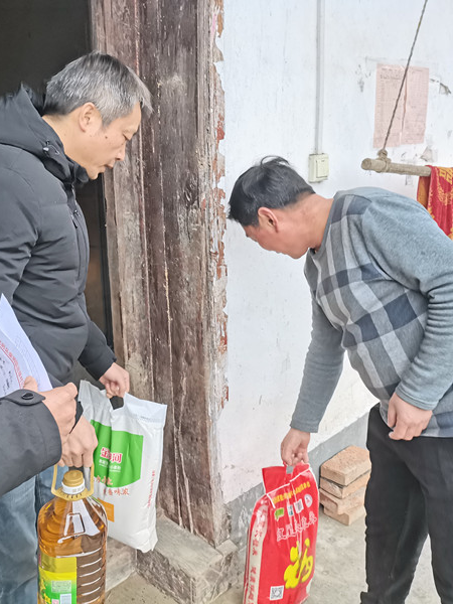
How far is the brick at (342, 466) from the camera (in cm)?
253.7
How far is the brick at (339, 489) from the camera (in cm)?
252.8
